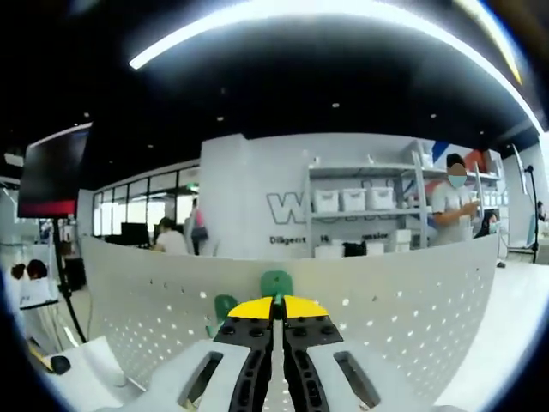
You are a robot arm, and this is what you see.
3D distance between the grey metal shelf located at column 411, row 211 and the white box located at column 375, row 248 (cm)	65.6
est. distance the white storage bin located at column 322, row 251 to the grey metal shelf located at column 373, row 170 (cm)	123.8
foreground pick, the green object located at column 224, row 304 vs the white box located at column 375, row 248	green object
